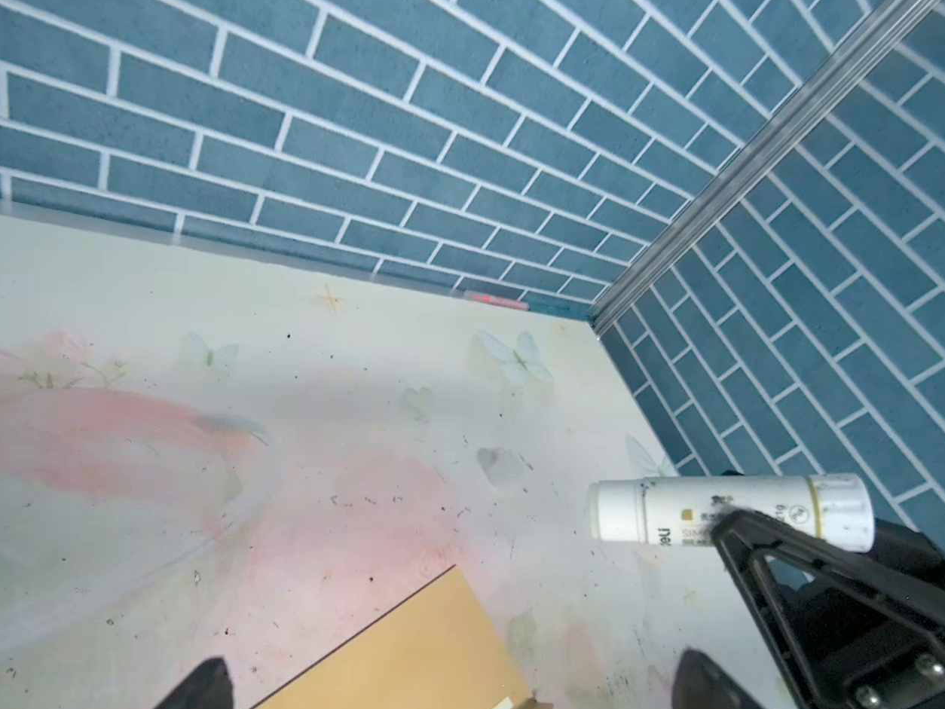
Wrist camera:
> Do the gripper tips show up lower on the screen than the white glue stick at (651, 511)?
yes
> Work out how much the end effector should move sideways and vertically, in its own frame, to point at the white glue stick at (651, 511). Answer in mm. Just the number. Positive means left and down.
[-81, 44]
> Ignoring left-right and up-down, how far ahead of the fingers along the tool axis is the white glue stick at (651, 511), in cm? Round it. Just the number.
9
